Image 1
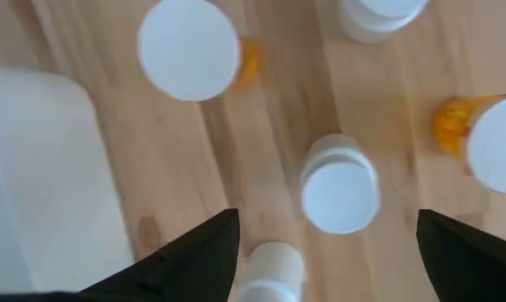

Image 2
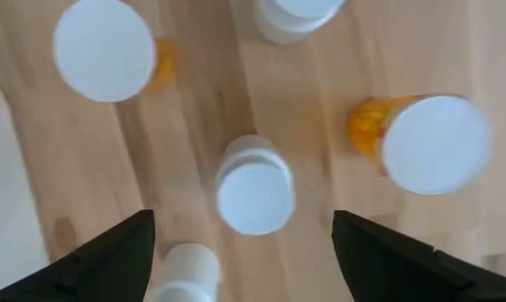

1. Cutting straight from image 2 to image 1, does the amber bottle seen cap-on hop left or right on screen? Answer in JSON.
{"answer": "right"}
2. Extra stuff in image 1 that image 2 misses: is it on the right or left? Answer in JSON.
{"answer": "left"}
